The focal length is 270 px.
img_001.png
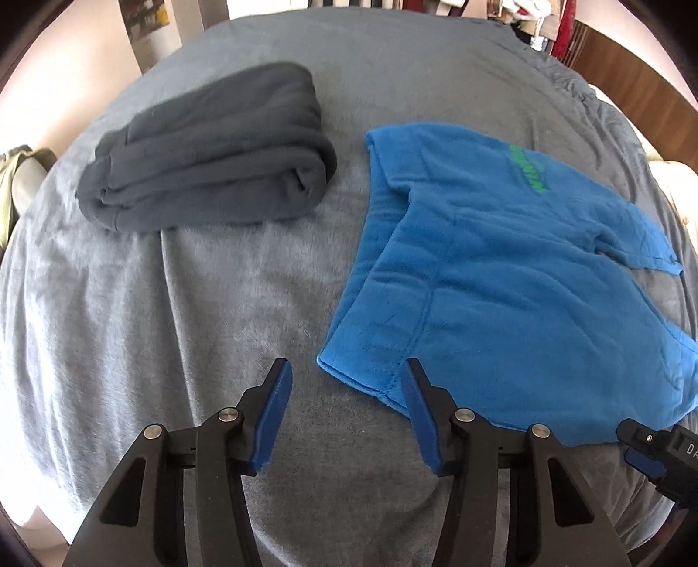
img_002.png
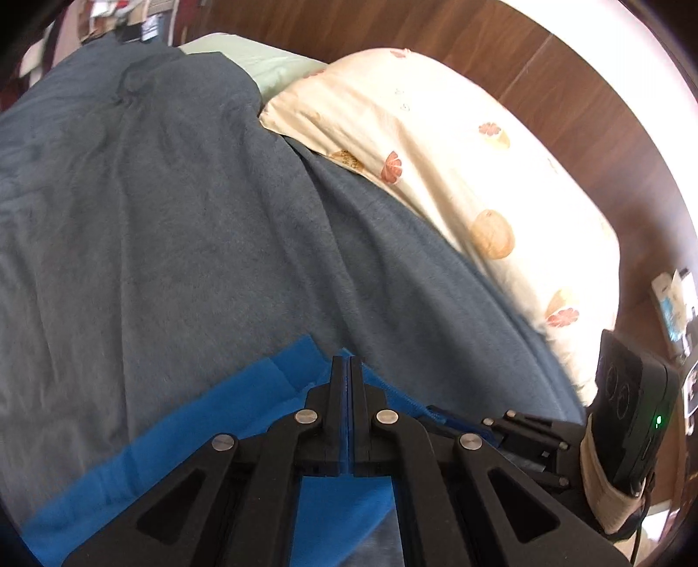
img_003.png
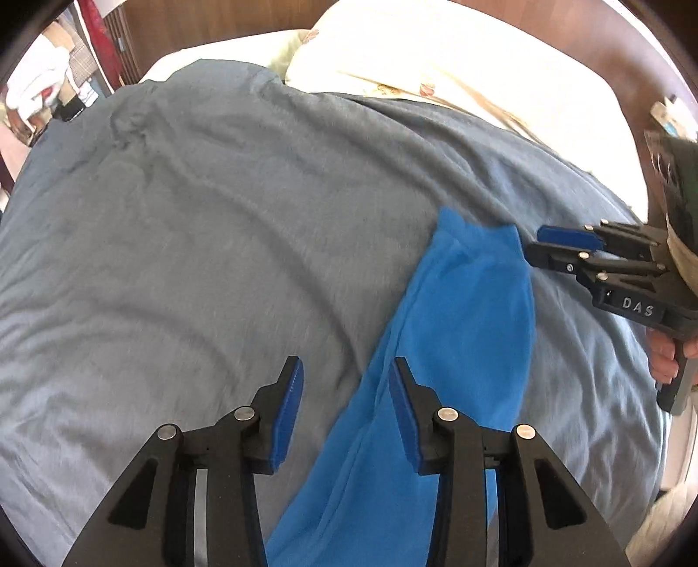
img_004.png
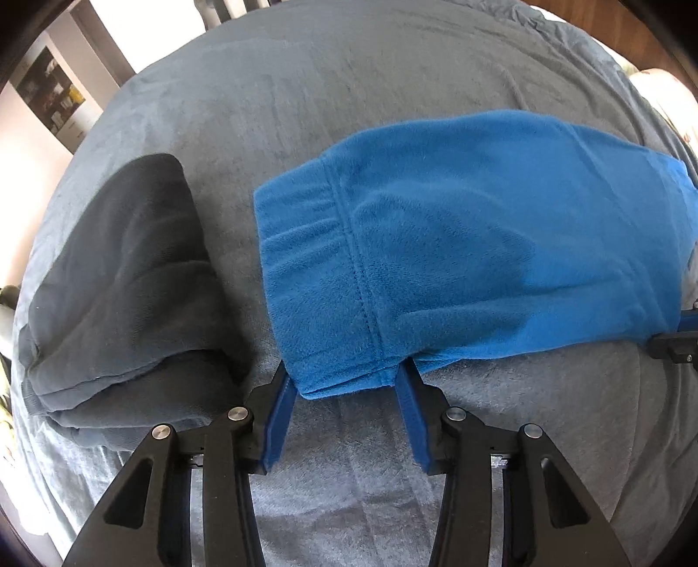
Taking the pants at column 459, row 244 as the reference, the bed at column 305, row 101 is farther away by 9 cm.
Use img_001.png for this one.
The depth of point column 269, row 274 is 17 cm.
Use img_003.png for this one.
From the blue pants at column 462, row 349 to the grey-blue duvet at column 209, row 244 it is 23 cm.
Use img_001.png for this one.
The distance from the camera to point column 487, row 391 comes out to 13 cm.
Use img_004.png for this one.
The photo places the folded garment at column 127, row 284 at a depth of 10 cm.
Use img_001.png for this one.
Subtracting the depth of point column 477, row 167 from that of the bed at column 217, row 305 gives -5 cm.
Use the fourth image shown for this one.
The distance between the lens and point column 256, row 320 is 14 cm.
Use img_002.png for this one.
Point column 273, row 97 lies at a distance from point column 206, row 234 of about 24 cm.
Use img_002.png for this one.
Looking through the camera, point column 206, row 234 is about 21 cm away.
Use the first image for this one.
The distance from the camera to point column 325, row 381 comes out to 14 cm.
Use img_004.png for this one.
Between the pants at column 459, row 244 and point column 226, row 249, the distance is 14 cm.
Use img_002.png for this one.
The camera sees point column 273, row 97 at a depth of 29 cm.
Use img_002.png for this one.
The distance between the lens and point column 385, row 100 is 25 cm.
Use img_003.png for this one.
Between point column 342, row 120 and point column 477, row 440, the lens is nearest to point column 477, row 440.
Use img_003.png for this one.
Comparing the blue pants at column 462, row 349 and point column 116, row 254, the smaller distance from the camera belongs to the blue pants at column 462, row 349.
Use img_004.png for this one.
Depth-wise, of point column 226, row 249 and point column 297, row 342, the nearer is point column 297, row 342.
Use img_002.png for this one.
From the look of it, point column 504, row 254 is 25 cm from the camera.
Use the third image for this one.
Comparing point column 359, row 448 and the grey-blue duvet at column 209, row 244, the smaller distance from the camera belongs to point column 359, row 448.
